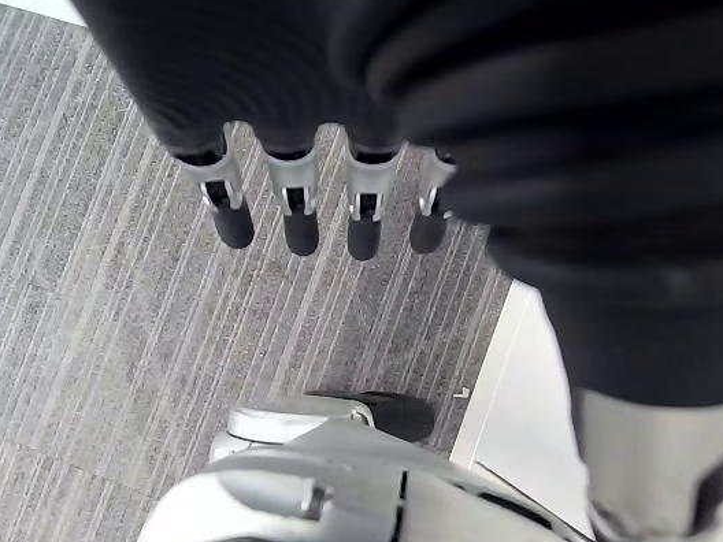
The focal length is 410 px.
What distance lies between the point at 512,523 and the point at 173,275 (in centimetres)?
60.8

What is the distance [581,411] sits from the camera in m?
0.072

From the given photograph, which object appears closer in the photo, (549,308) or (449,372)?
(549,308)

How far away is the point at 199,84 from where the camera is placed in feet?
0.244

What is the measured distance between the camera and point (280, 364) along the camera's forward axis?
584mm

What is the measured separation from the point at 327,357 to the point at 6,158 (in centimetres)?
57.3

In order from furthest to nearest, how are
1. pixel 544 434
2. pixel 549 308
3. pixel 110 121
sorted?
pixel 110 121 > pixel 544 434 > pixel 549 308

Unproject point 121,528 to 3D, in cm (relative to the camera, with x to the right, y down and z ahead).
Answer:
(-34.1, 36.6, 55.8)

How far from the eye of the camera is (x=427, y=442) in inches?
22.43

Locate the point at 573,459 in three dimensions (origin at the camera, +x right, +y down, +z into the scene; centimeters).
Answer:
(17.7, 15.7, 33.5)

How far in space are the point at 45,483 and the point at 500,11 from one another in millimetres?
774

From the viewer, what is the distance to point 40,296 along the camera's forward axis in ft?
1.980

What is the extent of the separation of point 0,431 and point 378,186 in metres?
0.722

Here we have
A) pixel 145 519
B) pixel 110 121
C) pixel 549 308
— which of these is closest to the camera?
pixel 549 308

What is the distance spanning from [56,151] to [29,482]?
48.8cm

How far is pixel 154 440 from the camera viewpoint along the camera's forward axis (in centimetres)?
57.2

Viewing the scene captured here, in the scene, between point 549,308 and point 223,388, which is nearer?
point 549,308

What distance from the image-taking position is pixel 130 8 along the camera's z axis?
0.059m

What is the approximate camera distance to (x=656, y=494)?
0.070 metres

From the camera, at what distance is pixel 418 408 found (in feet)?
1.879

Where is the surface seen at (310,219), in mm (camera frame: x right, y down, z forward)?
(-24, -24, 198)

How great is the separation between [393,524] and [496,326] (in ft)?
1.826

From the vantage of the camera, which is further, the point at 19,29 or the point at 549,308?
the point at 19,29
